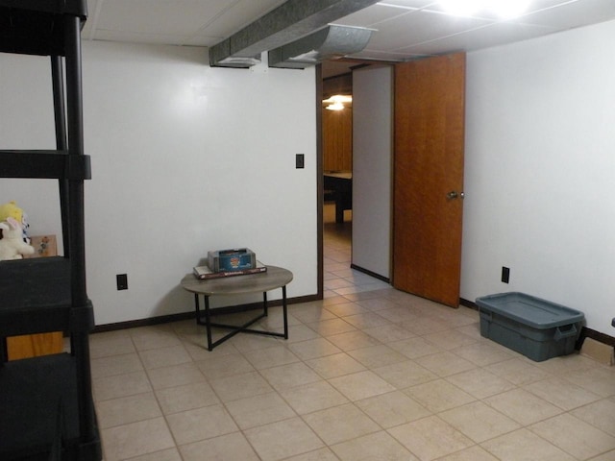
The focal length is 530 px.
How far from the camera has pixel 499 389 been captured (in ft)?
9.55

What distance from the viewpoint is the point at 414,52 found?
4109 mm

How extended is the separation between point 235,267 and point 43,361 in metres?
2.65

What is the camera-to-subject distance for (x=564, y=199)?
3.44m

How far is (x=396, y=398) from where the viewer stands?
2.82 meters

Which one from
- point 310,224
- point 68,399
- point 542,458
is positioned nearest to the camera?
point 68,399

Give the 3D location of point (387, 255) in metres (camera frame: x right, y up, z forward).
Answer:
(0.77, -0.24, 5.07)

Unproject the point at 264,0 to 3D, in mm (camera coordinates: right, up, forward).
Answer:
(-203, 1090, 2520)

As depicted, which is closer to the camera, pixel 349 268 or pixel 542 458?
pixel 542 458

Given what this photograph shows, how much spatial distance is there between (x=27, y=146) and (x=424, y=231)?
3.01 m

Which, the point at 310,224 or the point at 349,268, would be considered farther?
the point at 349,268

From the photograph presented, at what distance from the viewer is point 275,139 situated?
13.5ft

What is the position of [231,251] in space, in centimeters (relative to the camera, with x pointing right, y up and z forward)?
(-55, -15, 385)

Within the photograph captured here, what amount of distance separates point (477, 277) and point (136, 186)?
8.73 ft

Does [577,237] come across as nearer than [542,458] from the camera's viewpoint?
No

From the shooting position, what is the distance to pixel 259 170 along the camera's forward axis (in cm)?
411

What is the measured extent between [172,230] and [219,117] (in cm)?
89

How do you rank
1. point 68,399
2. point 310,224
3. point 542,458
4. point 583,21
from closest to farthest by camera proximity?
point 68,399
point 542,458
point 583,21
point 310,224

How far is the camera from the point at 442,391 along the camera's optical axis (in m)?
2.89

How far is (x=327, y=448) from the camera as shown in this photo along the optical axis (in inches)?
92.7

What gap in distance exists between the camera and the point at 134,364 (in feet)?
10.6

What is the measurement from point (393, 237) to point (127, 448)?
10.2 feet

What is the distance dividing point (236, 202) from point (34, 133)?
144 centimetres
